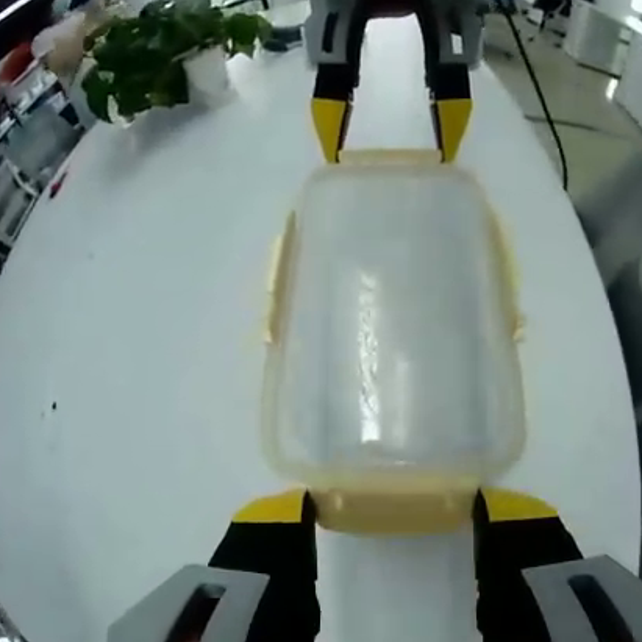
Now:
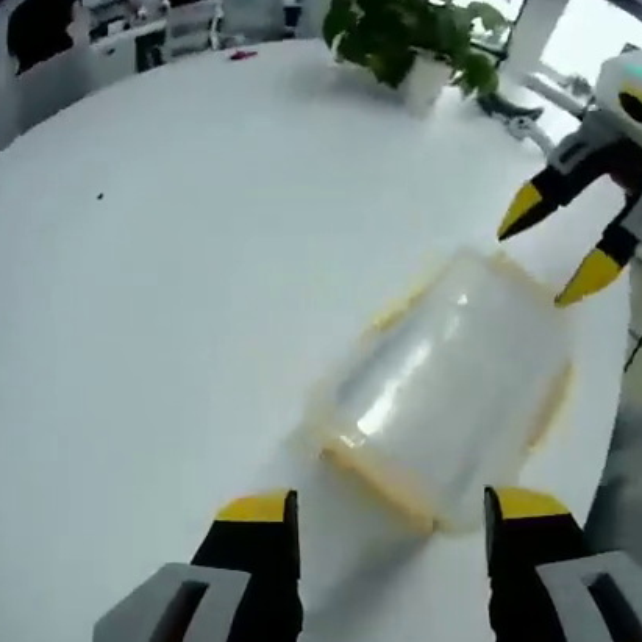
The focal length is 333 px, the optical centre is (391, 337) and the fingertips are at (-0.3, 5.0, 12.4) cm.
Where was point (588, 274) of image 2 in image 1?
[448, 120]
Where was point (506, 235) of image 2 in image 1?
[338, 153]
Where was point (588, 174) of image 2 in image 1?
[356, 40]
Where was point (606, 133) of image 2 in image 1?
out of view
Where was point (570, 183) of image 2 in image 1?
[351, 64]
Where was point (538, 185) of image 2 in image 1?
[325, 94]
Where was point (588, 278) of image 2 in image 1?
[451, 124]
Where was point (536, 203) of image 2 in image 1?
[344, 110]
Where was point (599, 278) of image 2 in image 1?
[459, 119]
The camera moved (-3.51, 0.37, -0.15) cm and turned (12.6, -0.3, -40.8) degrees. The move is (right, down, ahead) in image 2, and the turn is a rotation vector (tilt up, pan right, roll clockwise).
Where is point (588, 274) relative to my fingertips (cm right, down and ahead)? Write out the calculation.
Match in image 1: (448, 120)
Lens distortion: too large to triangulate
Estimated depth ≈ 18.4 cm
Right of the camera ≈ 12.7 cm
Down from the camera ≈ -4.1 cm
From the fingertips = (right, down, depth) - fingertips = (12.7, -4.1, 18.4) - (-0.3, 5.0, 12.4) = (13.0, -9.1, 6.0) cm
Would the fingertips close on that exact spot? no
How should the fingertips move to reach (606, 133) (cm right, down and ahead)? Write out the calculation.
Match in image 1: out of view, so can't triangulate
Estimated depth ≈ 16.5 cm
Right of the camera ≈ 15.4 cm
Down from the camera ≈ -14.5 cm
From the fingertips = (right, down, depth) - fingertips = (15.4, -14.5, 16.5) - (-0.3, 5.0, 12.4) = (15.7, -19.5, 4.1) cm
Would the fingertips close on that exact spot? no
